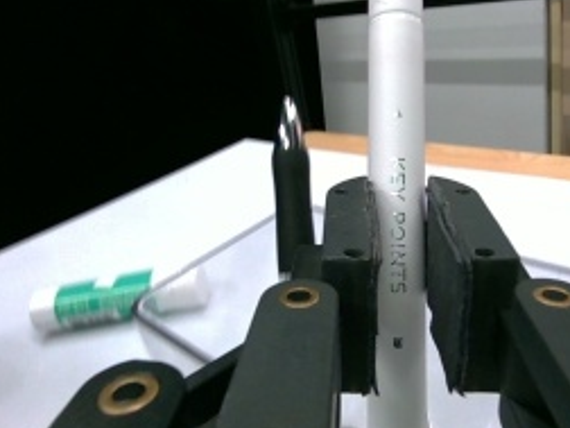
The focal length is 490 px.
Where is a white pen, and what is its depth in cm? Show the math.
Location: (394, 211)
Edge pixels: (372, 187), (424, 187)
Apparent size = 424 − 372 = 52 px
Real size ≈ 1.1 cm
Distance = focal length × real size ÷ apparent size = 490 × 1.1 ÷ 52 = 10.4 cm
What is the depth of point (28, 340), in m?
0.287
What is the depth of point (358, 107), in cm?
163.0
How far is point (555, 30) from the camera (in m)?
1.270
